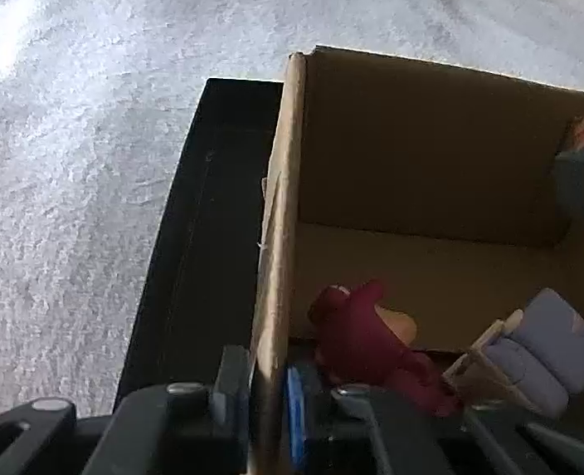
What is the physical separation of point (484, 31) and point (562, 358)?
361mm

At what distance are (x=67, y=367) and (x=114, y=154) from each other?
13.9cm

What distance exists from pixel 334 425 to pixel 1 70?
405mm

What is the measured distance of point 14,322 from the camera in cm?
24.8

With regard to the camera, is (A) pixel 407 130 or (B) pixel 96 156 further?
(B) pixel 96 156

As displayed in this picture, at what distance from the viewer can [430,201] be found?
0.266 metres

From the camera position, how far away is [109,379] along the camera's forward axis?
0.234m

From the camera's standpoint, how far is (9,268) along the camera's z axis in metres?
0.268

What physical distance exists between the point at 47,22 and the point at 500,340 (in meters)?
0.431

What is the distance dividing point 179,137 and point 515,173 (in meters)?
0.189

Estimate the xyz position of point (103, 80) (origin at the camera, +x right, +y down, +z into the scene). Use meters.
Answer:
(-0.127, -0.106, 0.394)

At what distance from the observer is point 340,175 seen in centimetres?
25.9

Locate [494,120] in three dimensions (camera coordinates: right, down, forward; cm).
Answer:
(8.2, -4.6, 23.6)

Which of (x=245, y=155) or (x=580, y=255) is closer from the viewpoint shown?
(x=580, y=255)

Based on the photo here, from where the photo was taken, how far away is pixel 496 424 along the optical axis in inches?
3.47

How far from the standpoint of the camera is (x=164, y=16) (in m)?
0.471

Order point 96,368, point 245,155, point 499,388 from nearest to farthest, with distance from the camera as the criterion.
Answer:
point 499,388, point 96,368, point 245,155

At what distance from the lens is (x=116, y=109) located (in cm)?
36.7

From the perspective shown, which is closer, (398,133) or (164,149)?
(398,133)

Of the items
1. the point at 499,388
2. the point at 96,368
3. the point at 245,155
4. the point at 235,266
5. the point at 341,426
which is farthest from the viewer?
the point at 245,155

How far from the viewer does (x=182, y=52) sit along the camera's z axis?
0.431 m

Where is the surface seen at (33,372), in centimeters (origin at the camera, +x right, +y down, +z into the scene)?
(-10.5, 5.6, 23.3)

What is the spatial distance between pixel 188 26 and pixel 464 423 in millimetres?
430
